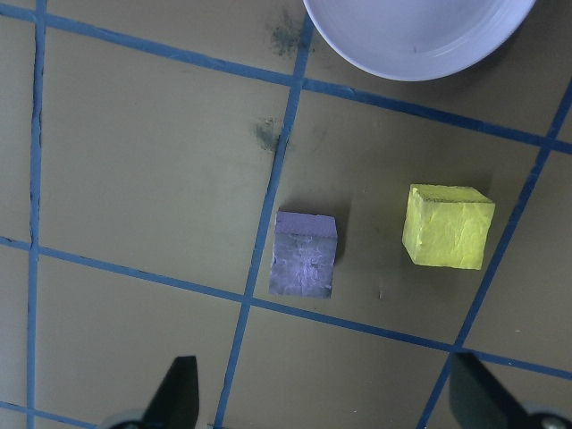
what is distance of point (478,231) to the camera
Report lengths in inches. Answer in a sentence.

I'd estimate 14.0 in.

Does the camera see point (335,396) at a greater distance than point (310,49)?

yes

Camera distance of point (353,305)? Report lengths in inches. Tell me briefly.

Around 17.8 in.

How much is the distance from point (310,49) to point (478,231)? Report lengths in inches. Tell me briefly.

Around 8.6 in, point to point.

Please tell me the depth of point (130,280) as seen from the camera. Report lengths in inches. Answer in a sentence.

The depth is 18.1 in.

